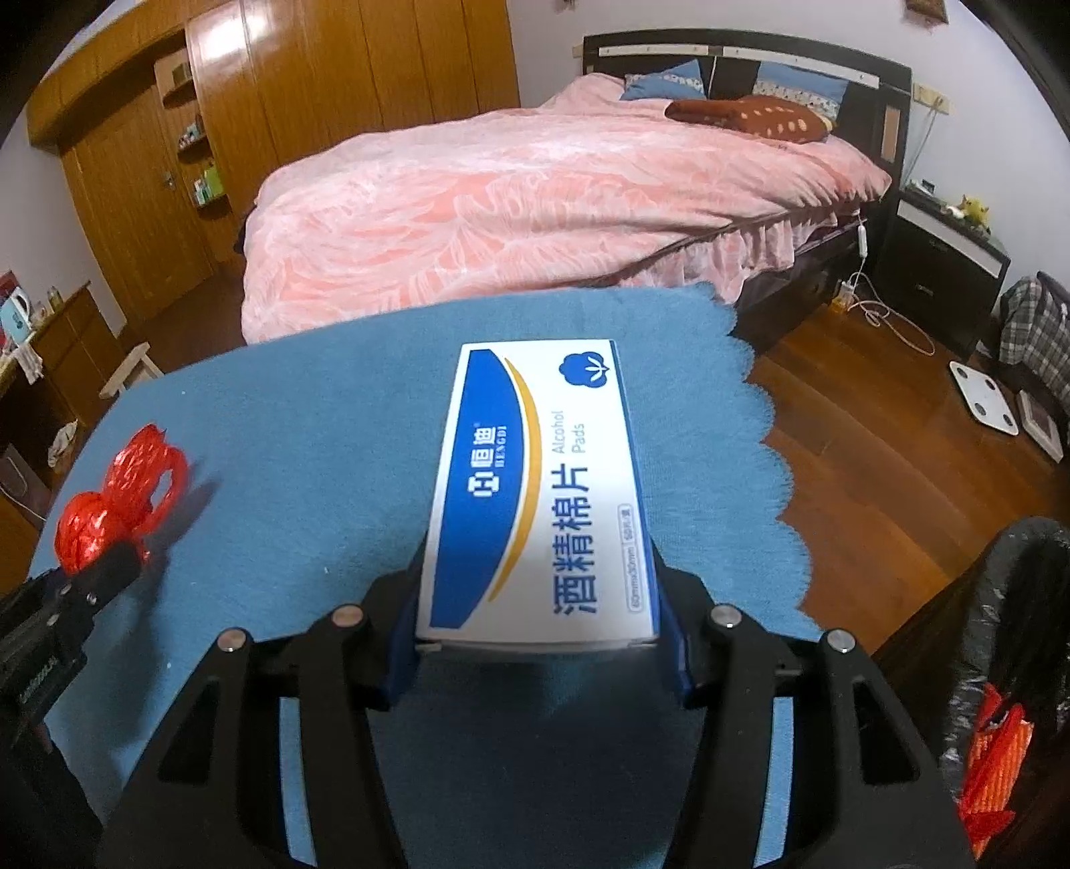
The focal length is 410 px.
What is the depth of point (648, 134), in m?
0.639
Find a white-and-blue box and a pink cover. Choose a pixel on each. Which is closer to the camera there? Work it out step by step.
White-and-blue box: at (536, 559), depth ~ 9.1 cm
Pink cover: at (566, 191), depth ~ 44.1 cm
Compare the depths: 9.1 < 44.1
Answer: white-and-blue box
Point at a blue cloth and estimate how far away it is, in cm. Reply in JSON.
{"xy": [309, 438], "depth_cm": 18.6}
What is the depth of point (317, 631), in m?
0.066
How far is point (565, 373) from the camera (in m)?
0.129
